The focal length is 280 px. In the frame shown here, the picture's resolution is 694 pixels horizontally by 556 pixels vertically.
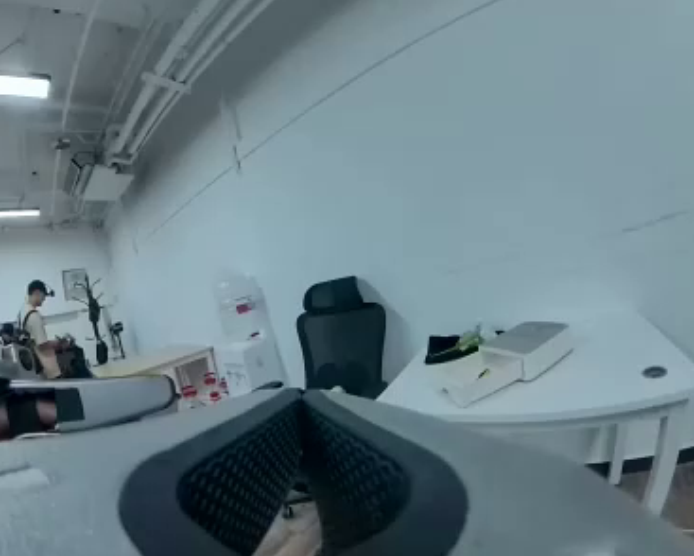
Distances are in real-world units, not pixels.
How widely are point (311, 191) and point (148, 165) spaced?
2.777 m

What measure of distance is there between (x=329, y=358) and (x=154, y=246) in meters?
2.854

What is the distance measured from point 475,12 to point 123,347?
6.260m

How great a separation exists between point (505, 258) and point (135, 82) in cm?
323.6

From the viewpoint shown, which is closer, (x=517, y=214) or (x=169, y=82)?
(x=517, y=214)

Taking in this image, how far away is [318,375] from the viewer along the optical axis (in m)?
1.523

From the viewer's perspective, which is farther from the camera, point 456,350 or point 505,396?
point 456,350

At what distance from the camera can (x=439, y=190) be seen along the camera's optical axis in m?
1.245

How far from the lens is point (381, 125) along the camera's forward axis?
4.378 ft

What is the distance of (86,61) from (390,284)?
3330 millimetres

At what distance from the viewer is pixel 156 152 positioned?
2.763 metres

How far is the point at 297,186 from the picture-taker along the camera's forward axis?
1.680 m

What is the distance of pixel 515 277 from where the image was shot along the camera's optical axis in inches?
44.67

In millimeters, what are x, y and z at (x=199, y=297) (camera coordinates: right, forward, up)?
(-1414, 2532, -210)

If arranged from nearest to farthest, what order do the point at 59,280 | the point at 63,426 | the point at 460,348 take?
the point at 63,426
the point at 460,348
the point at 59,280

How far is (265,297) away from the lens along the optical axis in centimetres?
198.8

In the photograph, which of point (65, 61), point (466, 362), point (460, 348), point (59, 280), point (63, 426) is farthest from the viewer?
point (59, 280)

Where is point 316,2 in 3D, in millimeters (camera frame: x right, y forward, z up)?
(-134, 1374, 1774)

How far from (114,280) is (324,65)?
5.362 metres

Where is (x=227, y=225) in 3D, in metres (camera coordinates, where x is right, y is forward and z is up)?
(-0.947, 2.124, 0.412)

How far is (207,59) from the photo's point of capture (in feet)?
4.760

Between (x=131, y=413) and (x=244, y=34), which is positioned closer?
(x=131, y=413)

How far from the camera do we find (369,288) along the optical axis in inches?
59.83
